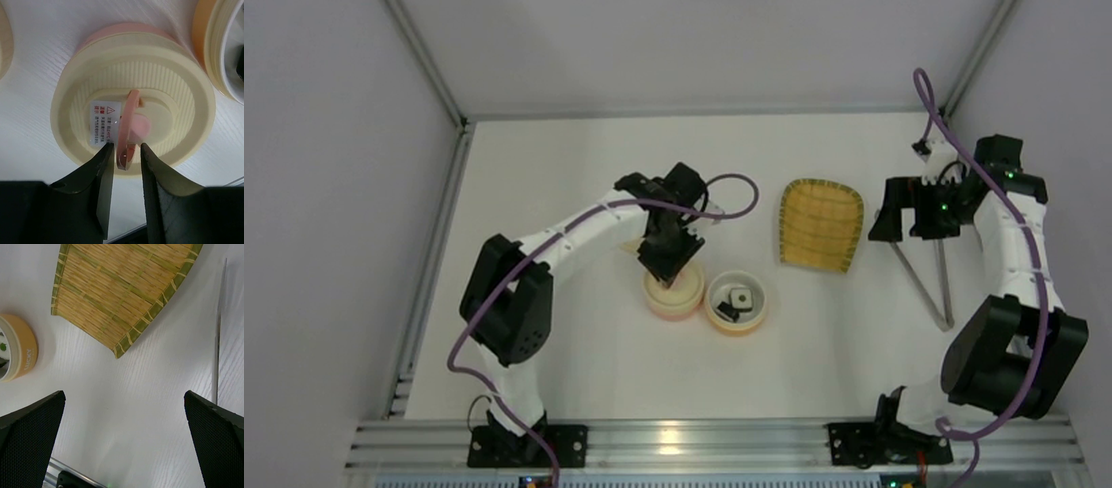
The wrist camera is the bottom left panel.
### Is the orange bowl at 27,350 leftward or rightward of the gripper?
Left

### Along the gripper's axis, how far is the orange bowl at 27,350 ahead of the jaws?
15.1 centimetres

